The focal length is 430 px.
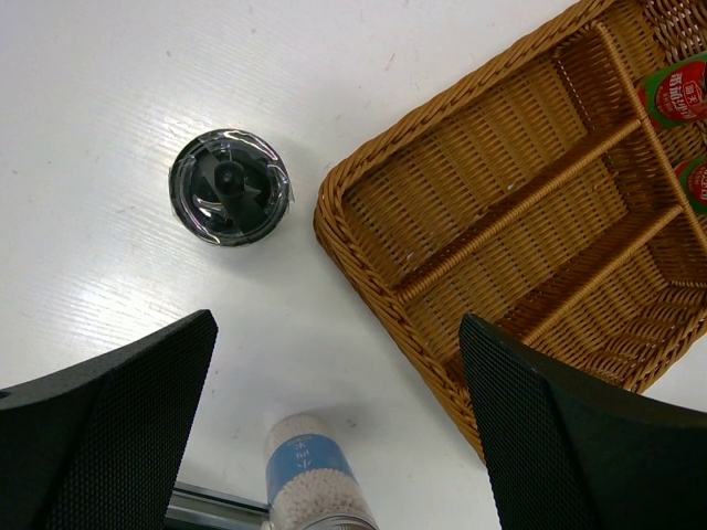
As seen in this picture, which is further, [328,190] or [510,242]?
[510,242]

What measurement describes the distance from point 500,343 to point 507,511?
4.0cm

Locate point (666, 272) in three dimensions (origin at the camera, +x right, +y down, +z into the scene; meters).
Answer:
(0.303, 0.004, 0.411)

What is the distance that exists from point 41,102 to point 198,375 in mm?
270

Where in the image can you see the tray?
(365,236)

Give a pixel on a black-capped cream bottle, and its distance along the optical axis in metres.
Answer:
(229,186), 0.188 metres

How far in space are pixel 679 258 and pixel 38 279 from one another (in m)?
0.530

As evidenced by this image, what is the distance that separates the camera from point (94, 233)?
30.4 centimetres

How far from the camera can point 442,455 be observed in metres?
0.380

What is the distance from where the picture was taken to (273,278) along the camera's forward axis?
0.336m

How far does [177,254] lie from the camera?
31.8 centimetres

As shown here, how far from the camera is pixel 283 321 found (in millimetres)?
340

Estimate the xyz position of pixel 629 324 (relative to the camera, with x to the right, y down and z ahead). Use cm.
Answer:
(26.3, 5.3, 40.6)

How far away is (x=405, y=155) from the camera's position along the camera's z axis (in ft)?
1.136

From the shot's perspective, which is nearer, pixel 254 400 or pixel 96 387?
pixel 96 387

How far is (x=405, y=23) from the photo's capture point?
1.138 ft

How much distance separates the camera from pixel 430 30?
13.86 inches

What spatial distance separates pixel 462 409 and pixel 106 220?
0.954 ft

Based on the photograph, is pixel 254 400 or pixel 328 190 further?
pixel 254 400
